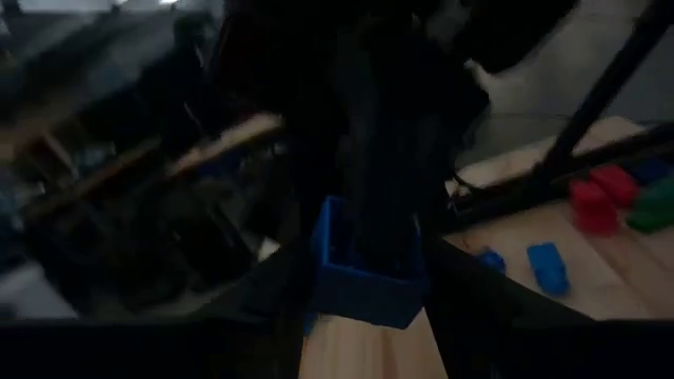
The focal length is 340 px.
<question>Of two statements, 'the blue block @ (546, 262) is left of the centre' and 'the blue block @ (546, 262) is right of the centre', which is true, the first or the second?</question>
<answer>the second</answer>
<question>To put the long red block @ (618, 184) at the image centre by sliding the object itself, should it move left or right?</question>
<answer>left</answer>
